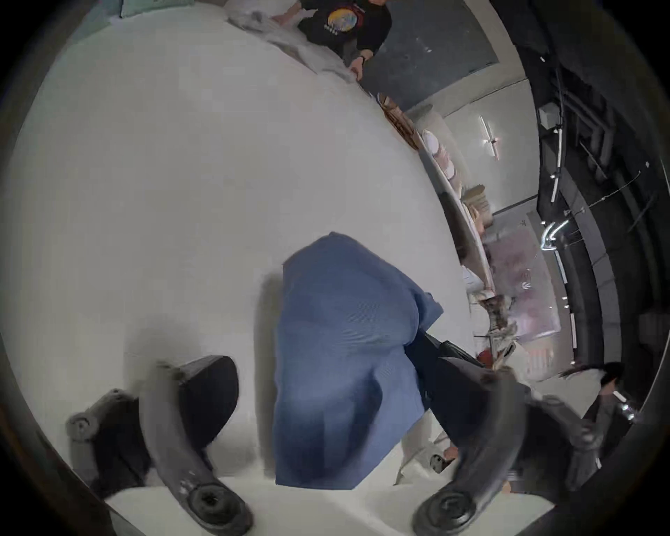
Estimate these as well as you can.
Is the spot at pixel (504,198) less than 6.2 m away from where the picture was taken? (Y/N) Y
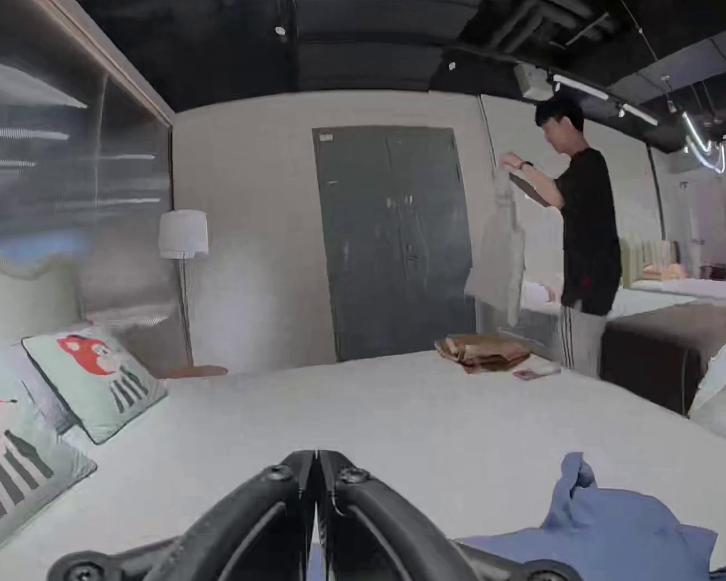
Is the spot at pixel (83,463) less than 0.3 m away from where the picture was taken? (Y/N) N
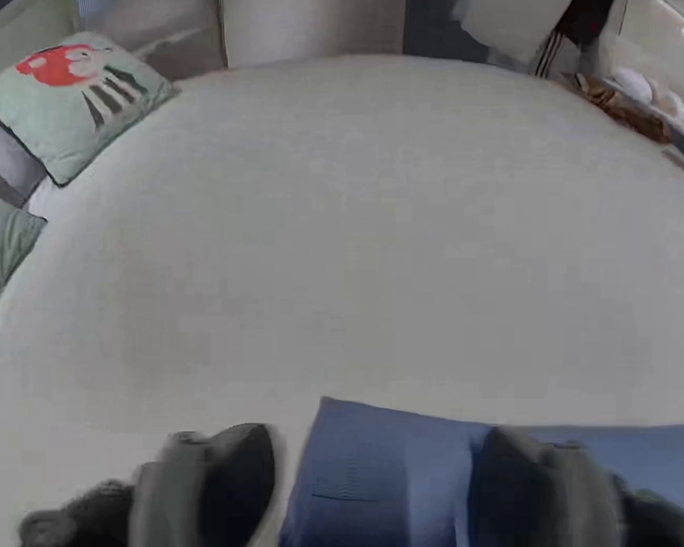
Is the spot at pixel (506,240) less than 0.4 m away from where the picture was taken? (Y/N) Y
